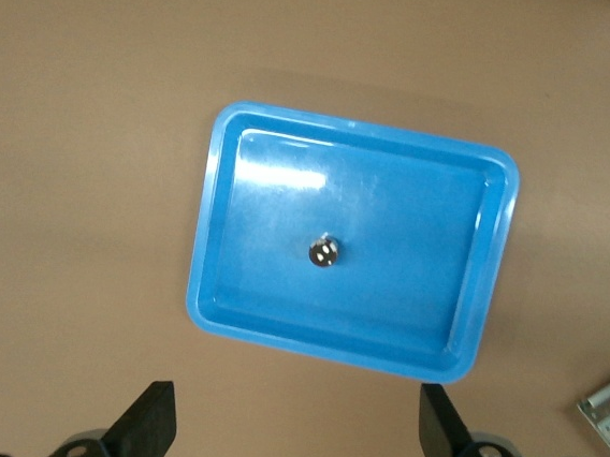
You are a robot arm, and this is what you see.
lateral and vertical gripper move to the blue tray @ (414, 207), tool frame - 113mm to the right and 82mm up.
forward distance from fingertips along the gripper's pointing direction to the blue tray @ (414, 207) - 319mm.
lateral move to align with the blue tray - 113mm to the right.
